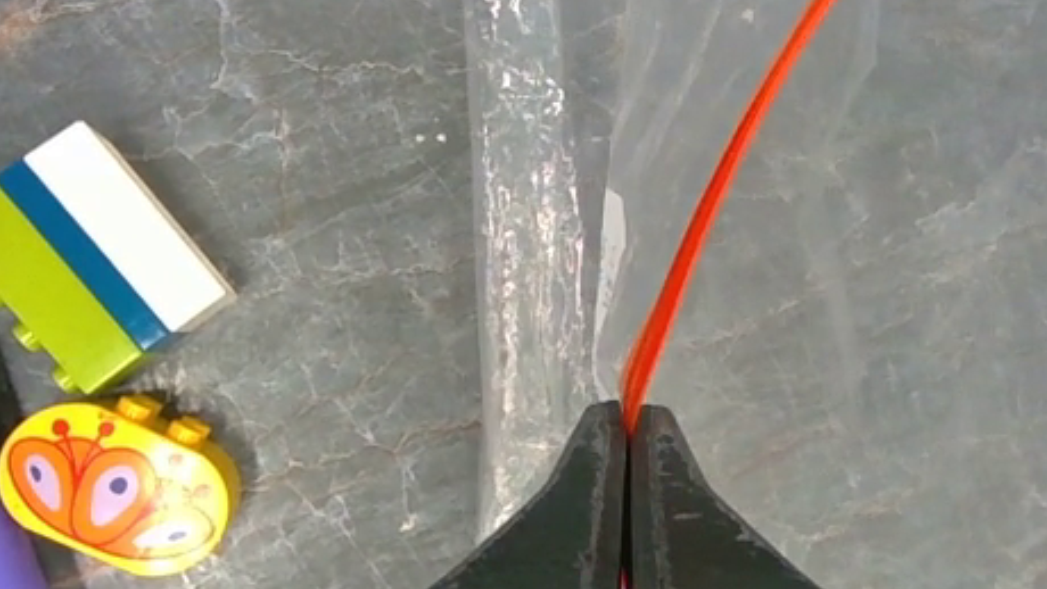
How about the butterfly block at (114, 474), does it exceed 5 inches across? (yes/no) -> No.
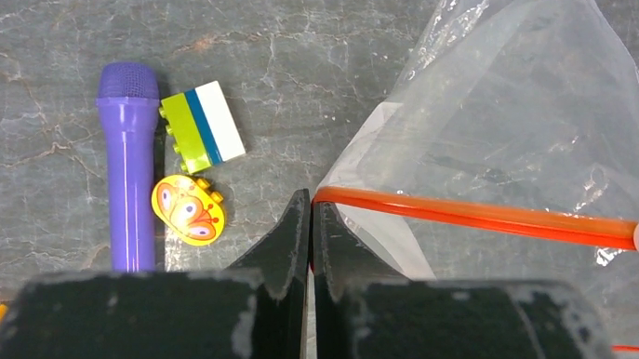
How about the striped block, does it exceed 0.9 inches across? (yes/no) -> Yes.
